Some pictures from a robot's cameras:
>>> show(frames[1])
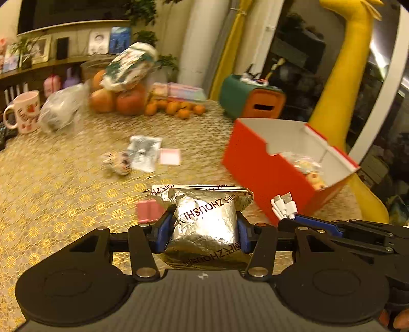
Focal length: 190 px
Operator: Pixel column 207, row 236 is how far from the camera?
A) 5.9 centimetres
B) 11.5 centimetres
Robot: B)
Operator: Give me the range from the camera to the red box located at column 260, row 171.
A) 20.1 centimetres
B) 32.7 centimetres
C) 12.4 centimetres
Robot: B)
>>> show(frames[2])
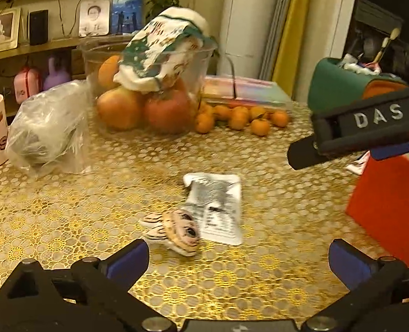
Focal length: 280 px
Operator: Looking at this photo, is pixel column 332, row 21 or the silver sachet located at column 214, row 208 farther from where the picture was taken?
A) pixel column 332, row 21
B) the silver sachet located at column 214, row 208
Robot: A)
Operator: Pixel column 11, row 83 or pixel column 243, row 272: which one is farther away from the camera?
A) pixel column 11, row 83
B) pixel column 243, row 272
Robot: A)
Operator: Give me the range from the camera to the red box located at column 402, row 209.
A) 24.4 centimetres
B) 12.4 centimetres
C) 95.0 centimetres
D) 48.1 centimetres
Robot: A)
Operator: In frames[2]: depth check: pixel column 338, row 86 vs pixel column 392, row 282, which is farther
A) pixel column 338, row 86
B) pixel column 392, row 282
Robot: A)
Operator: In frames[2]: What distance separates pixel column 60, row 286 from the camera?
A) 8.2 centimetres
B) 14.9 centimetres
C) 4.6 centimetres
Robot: A)
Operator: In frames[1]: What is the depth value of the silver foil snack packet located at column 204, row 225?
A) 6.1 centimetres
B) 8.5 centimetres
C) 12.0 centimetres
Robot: C)
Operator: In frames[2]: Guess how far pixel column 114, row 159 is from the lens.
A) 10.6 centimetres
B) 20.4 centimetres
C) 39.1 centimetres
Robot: C)
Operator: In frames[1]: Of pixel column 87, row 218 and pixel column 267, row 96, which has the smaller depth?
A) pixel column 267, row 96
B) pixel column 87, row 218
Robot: B)
